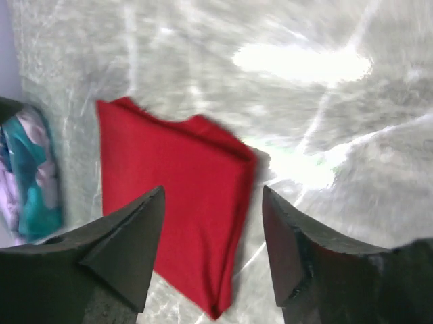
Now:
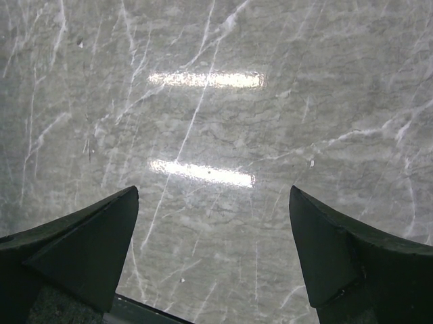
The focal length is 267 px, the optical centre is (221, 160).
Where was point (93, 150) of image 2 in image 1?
hidden
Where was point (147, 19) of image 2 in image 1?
[223, 110]
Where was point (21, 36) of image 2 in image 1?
[96, 83]
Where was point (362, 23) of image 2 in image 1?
out of view
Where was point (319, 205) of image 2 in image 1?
on the gripper
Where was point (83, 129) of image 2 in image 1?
hidden
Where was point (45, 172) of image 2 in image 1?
hidden
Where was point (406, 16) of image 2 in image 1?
out of view
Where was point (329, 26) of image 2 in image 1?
out of view
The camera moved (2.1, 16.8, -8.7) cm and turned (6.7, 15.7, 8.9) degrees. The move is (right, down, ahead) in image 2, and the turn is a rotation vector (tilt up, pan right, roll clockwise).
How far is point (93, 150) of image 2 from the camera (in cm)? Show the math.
Match in image 1: hidden, so can't triangulate
Depth by eye ≈ 42.0 cm
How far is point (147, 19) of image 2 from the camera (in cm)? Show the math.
Match in image 1: (223, 110)
Lens distortion: small
With the camera's turn undone = (223, 110) rotated by (-6.7, -15.7, -8.9) degrees = (143, 147)
Parallax in y = 147 - 19 = 128 px
Pixels from centre = 147 - 160 = -13 px
Depth = (focal length · move down - pixels from centre · move ahead) / parallax = (267 · 16.8 - (-13) · (-8.7)) / 128 = (4485.6 - 113.1) / 128 = 4372.5 / 128 = 34.2 cm
